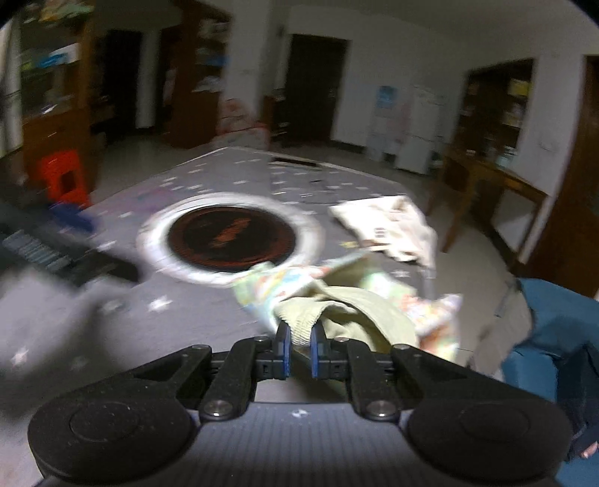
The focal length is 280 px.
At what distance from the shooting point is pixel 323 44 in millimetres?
3619

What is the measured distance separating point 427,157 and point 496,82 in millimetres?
1723

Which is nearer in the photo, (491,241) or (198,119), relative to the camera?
(491,241)

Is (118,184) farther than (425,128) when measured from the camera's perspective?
No

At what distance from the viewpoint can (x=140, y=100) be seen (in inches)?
146.86

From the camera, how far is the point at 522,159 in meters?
1.843

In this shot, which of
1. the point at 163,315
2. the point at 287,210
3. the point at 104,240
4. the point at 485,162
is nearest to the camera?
the point at 163,315

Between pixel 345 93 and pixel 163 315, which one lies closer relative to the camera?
pixel 163 315

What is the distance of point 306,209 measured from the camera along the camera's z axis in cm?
58.9

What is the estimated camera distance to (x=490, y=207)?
248.5 cm

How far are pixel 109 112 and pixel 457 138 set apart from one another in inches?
220.54

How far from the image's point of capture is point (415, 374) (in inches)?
2.72

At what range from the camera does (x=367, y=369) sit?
0.075 meters

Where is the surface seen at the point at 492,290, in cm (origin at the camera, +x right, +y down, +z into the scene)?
(141.9, 22.6, 166.9)

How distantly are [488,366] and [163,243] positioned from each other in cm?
115.9

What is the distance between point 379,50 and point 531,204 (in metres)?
3.503

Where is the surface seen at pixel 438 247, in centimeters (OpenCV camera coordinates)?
(113.0, -9.5, 205.4)

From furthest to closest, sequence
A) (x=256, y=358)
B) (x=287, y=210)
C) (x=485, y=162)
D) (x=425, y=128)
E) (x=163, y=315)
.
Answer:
(x=425, y=128) → (x=485, y=162) → (x=287, y=210) → (x=163, y=315) → (x=256, y=358)

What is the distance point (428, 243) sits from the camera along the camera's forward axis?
1.778ft

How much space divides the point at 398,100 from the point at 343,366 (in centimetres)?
486.6

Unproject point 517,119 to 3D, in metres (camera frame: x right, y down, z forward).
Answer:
(2.358, -1.507, 2.009)

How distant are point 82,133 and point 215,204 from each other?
2177 mm

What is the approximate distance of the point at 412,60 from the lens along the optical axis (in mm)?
3413
